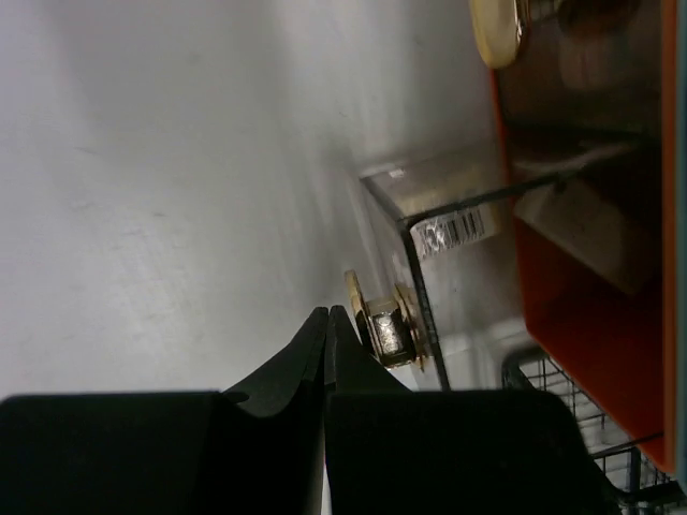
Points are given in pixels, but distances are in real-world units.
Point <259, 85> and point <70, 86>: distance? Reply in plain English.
5.7 centimeters or so.
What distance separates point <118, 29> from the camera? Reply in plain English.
Estimated at 12.3 centimeters.
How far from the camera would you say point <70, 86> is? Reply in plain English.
Depth: 12.7 centimeters.
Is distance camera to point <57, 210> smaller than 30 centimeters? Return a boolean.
true
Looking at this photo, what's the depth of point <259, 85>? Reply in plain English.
13.2 centimeters, roughly.
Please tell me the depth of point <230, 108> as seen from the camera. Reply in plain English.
Looks like 13.4 centimeters.
